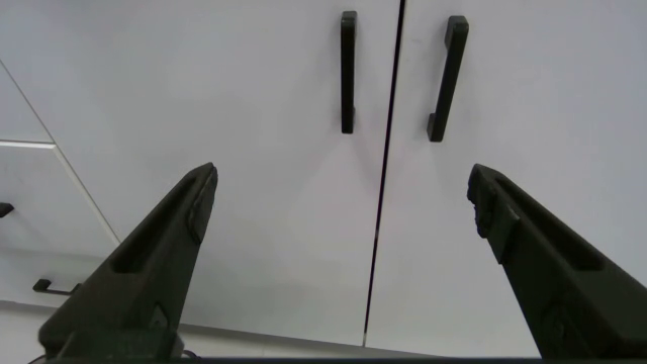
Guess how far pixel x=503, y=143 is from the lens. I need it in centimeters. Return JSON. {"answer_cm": 31.6}
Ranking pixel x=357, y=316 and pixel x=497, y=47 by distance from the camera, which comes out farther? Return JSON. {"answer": "pixel x=357, y=316"}
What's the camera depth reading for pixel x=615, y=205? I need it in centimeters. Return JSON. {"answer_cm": 34.1}
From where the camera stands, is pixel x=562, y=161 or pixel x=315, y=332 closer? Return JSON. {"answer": "pixel x=562, y=161"}
